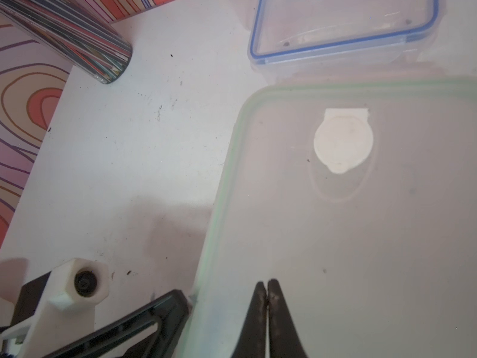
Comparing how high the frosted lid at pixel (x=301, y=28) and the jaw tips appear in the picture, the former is higher.
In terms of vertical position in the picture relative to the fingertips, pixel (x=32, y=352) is further down.
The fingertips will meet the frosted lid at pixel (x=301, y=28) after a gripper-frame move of 3.6 cm to the right, 12.6 cm up and 20.9 cm forward.
